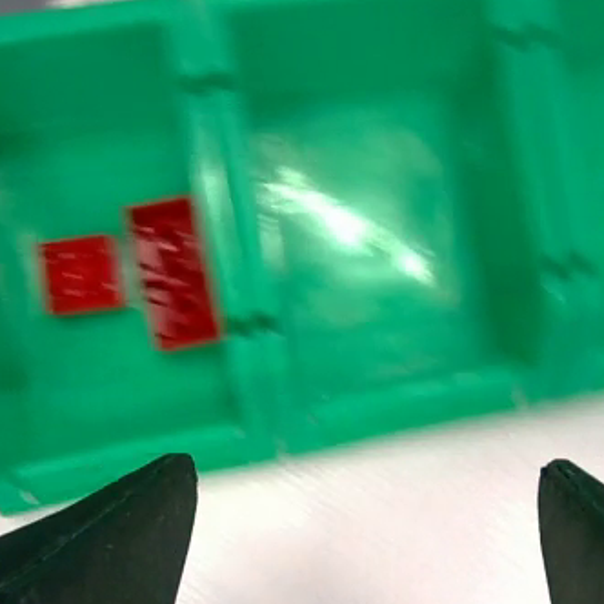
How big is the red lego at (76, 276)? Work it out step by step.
Actual span ≈ 3.2 cm
Edges: (44, 281), (119, 270)
Apparent span = √((119 - 44)² + (281 - 270)²) = 76 px
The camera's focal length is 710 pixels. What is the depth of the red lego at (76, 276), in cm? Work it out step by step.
Depth = focal length · actual span / apparent span = 710 · 3.2 / 76 = 29.9 cm
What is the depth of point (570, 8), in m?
0.29
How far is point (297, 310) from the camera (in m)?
0.33
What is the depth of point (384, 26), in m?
0.28
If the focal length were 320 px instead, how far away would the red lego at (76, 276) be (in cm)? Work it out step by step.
Depth = focal length · actual span / apparent span = 320 · 3.2 / 76 = 13.5 cm
